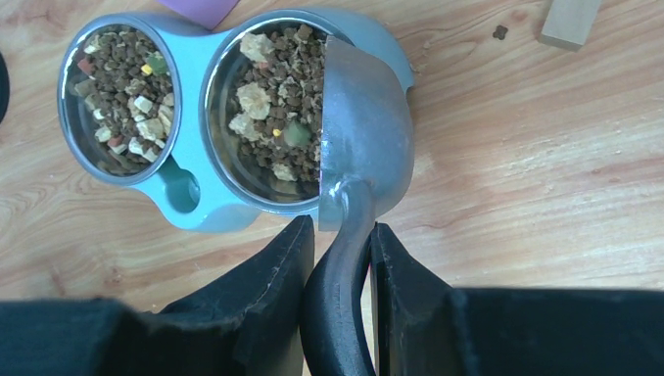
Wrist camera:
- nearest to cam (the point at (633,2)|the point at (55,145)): The point at (633,2).
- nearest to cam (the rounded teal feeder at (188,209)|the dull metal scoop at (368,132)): The dull metal scoop.
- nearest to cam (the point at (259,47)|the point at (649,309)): The point at (649,309).
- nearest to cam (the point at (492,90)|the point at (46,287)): The point at (492,90).
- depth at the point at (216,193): 30.9 cm.
